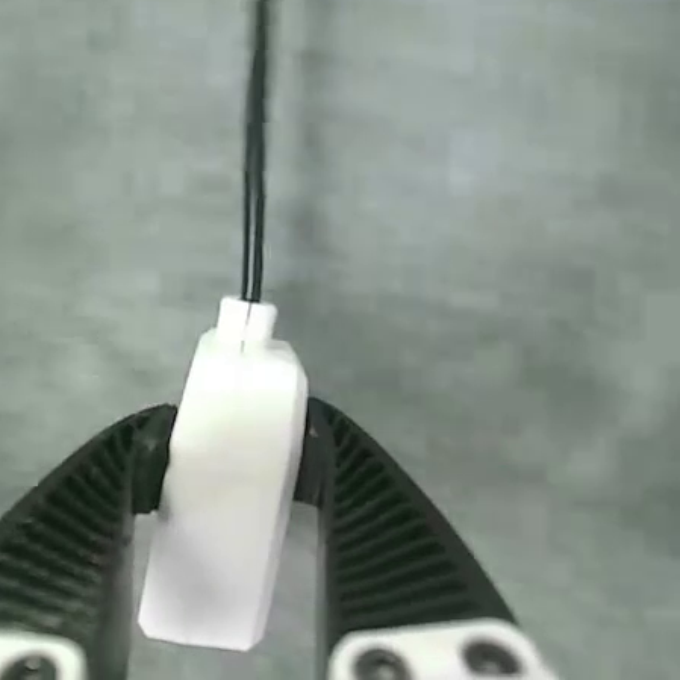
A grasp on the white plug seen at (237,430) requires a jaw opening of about 0.8 inches.
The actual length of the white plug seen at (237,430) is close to 2.4 inches.
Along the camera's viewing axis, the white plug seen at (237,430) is 4.6 inches out.
